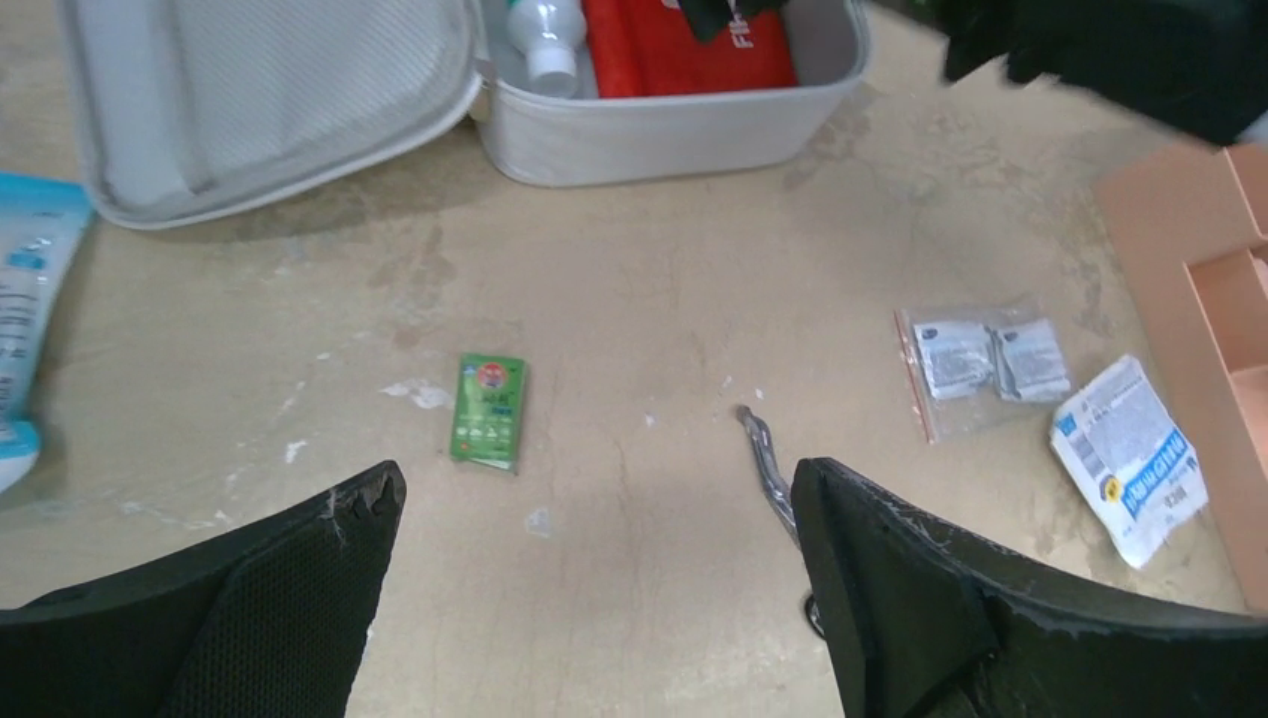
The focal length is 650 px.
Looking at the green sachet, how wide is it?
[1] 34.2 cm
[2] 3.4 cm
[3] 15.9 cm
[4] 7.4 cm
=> [2]
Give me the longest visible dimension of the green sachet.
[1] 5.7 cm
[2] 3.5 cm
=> [1]
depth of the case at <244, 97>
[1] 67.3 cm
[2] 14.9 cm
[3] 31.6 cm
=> [3]
